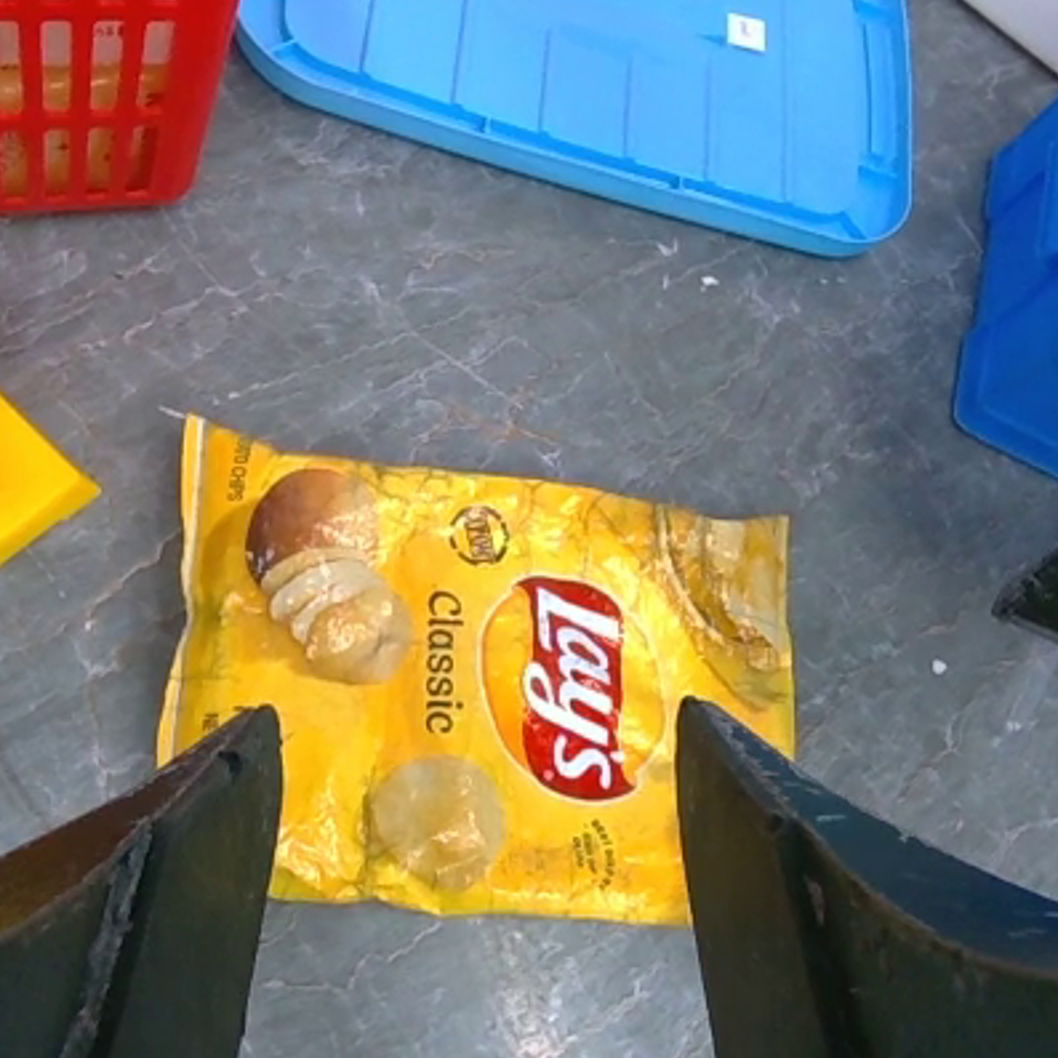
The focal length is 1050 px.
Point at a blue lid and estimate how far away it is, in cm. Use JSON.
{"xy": [715, 89], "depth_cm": 51.3}
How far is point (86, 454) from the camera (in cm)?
37.6
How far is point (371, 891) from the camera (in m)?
0.337
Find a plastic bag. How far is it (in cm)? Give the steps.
Location: (478, 648)
Edges: (179, 651), (791, 716)
Span in pixels = √((791 - 179)² + (716 - 651)²) = 615 px
True span ≈ 23.6 cm
Distance from the camera = focal length · true span / span in pixels = 1050 · 23.6 / 615 = 40.3 cm
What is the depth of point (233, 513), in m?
0.361
